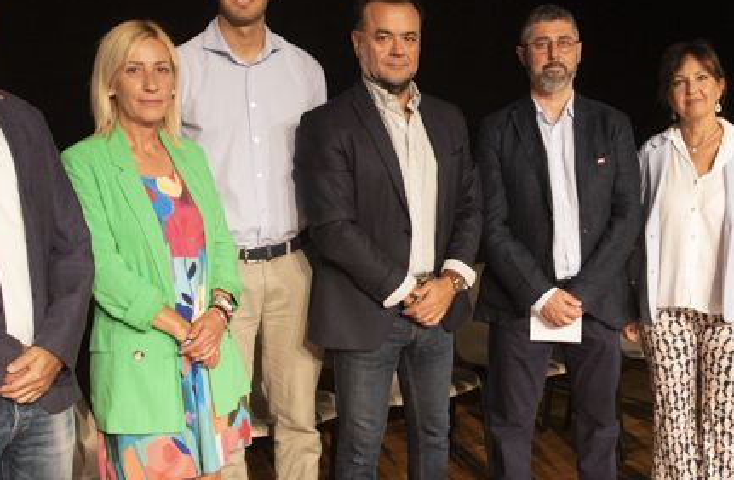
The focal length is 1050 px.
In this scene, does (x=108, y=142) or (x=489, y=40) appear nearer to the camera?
(x=108, y=142)

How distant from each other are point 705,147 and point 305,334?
1.30 metres

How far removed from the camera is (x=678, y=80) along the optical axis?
297cm

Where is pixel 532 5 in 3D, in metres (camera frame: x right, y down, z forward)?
(0.92, -1.30, 5.88)

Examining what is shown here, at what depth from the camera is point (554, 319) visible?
119 inches

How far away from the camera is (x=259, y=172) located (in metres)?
3.11

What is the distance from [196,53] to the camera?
3128 millimetres

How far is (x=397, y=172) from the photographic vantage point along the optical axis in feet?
9.70

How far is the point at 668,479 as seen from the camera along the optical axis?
125 inches

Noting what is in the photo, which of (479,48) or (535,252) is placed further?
(479,48)

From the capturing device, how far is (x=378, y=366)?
301cm

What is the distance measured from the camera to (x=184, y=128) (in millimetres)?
3155

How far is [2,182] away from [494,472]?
5.67ft

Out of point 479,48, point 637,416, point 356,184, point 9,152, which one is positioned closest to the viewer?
point 9,152

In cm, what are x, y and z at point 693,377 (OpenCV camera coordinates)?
(100, 42, 312)

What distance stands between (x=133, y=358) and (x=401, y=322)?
0.79m

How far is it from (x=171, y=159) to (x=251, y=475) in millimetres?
2067

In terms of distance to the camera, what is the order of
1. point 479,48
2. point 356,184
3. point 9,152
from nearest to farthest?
point 9,152 → point 356,184 → point 479,48

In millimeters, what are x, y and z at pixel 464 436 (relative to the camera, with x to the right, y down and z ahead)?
(435, 885, 4680)

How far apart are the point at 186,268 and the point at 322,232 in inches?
17.5

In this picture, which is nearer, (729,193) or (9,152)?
(9,152)

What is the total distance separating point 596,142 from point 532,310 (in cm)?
53

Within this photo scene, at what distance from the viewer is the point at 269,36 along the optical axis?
324 centimetres
